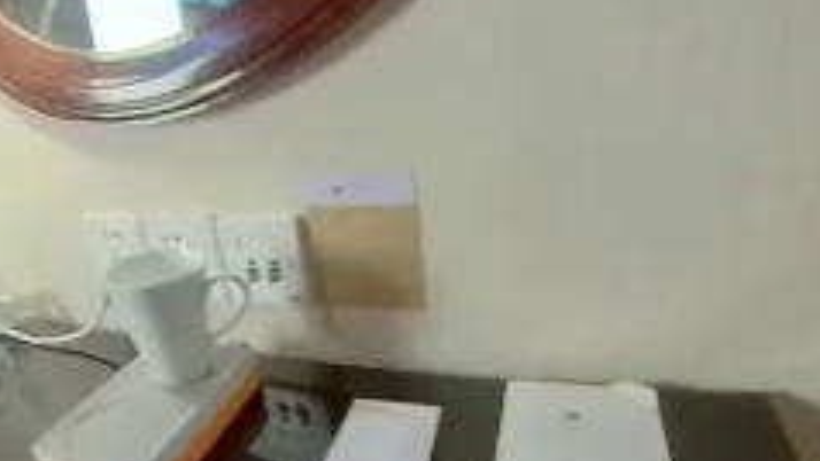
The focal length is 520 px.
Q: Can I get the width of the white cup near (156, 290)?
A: 10.5 cm
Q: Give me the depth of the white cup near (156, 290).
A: 36.1 cm
